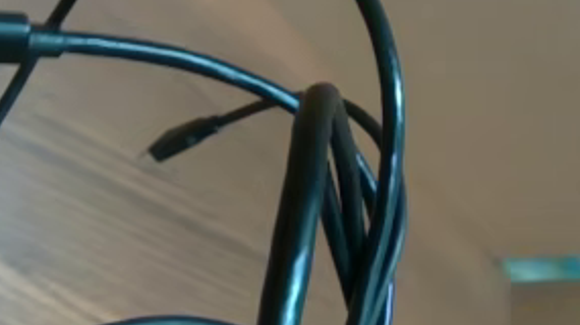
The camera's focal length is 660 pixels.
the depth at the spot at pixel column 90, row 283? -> 44.7cm
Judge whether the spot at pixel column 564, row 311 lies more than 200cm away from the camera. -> no
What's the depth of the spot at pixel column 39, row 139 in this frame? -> 43.6cm
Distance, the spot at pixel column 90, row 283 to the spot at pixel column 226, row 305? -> 14.3cm
